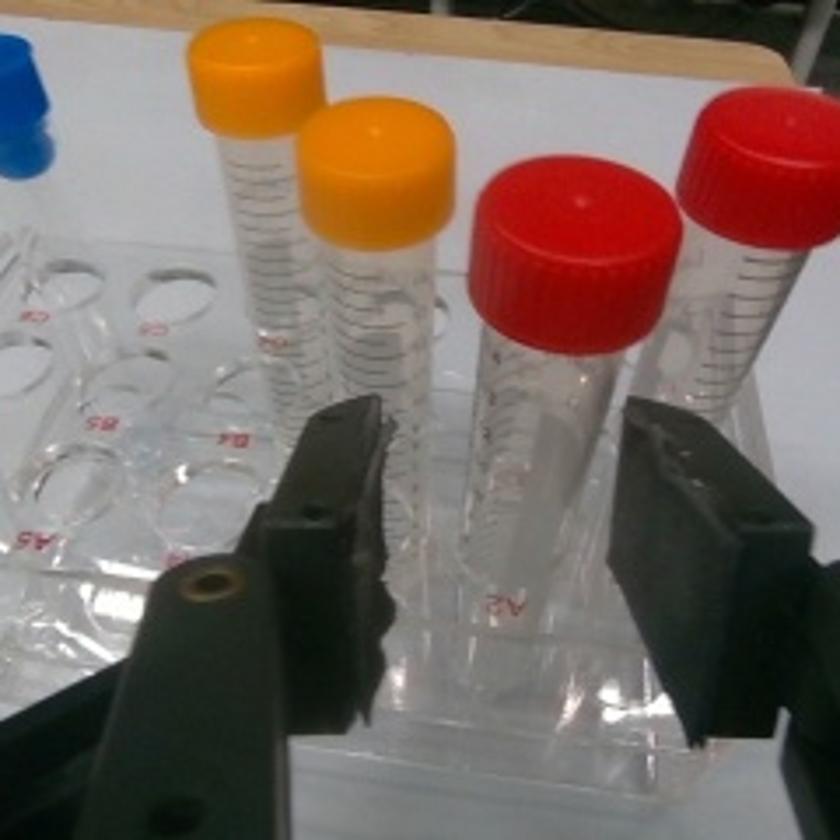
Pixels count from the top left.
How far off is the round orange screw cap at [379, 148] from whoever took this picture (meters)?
0.094 m
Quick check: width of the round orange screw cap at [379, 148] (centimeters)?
1.9 cm
